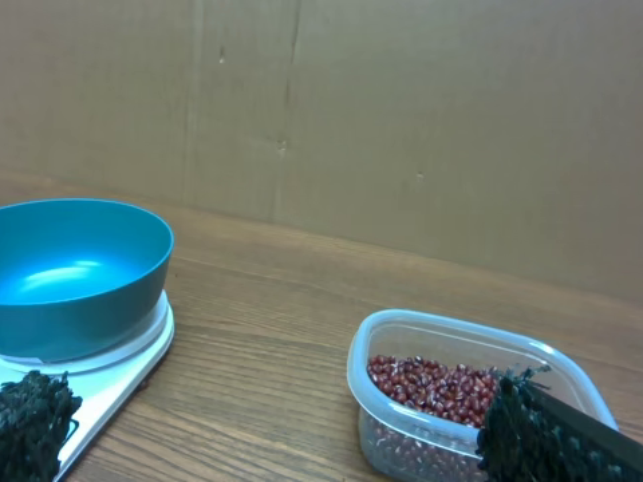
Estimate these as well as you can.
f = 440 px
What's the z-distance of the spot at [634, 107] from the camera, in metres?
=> It's 0.519 metres away.
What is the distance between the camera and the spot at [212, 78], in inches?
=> About 23.2 inches from the camera.
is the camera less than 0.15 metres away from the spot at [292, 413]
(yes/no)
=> no
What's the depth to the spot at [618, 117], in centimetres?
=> 52.5 centimetres from the camera.
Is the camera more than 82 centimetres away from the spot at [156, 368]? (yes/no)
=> no
